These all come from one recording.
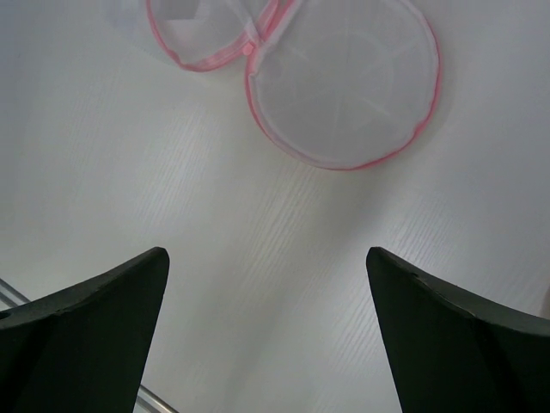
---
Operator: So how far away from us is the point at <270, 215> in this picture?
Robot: 33.2cm
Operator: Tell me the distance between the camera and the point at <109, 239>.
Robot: 38.5cm
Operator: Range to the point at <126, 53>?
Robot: 35.8cm
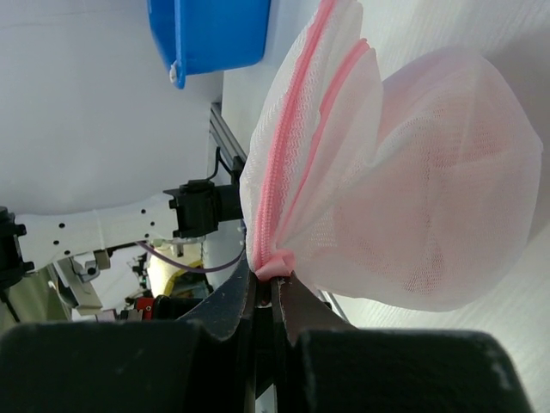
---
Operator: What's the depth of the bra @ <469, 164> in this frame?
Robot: 15.6cm
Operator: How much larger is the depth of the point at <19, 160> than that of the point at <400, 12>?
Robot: 45.4cm
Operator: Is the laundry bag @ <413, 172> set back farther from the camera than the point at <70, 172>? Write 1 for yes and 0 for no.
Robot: 0
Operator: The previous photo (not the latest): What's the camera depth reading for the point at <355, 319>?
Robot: 31.9cm
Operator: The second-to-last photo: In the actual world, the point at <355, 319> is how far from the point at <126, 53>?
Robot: 36.2cm
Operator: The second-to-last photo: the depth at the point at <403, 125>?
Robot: 28.3cm
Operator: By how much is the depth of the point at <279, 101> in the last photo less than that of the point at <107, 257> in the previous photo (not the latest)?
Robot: 27.7cm
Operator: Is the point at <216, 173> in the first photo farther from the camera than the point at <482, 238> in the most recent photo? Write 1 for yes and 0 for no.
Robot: 1
